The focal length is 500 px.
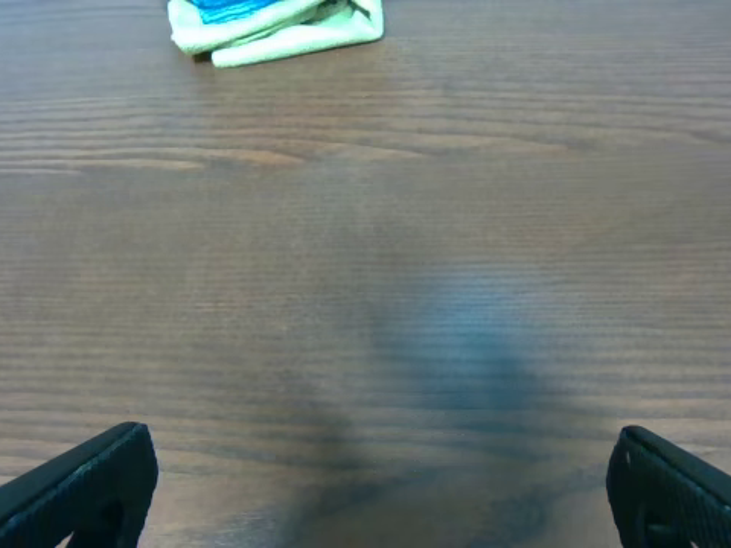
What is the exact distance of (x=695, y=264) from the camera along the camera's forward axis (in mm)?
247

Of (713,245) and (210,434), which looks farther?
(713,245)

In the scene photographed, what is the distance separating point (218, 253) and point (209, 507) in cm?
12.7

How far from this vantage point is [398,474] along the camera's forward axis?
19.6 centimetres

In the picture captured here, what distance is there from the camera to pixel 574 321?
23.1 centimetres

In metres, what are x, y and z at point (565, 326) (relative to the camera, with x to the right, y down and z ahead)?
(0.094, 0.025, 0.230)

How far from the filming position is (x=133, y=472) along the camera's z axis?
0.300 feet

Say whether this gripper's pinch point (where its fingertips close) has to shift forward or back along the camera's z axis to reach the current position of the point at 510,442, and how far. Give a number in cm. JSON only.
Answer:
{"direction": "forward", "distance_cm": 10.6}

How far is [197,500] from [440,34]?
358mm

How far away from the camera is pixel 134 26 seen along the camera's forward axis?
0.410 m

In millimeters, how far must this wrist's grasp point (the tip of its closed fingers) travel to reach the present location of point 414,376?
127

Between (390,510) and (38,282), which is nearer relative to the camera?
(390,510)

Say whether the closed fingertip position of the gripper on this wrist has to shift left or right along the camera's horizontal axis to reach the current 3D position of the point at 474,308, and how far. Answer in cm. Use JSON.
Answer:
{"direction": "right", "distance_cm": 5.2}

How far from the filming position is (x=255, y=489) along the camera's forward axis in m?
0.195

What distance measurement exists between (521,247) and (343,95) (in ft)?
0.555

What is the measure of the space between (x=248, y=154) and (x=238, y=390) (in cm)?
15.6

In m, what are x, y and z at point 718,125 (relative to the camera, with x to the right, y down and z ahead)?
(0.225, -0.095, 0.307)

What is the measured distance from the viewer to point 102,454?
8.1 centimetres

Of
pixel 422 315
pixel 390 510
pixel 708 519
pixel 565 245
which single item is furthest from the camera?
pixel 565 245

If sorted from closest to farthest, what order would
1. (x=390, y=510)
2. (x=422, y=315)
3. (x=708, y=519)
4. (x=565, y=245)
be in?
(x=708, y=519), (x=390, y=510), (x=422, y=315), (x=565, y=245)

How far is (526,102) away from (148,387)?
0.934ft

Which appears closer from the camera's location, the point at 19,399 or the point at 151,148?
the point at 19,399

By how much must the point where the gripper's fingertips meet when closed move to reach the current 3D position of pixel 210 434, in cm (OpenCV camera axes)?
(-6.6, 3.4, 11.4)

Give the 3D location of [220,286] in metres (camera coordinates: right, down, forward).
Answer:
(-0.074, 0.007, 0.253)

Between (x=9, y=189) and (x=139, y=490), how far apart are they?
0.286 meters

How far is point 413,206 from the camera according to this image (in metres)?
0.279

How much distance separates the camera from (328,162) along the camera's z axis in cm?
30.3
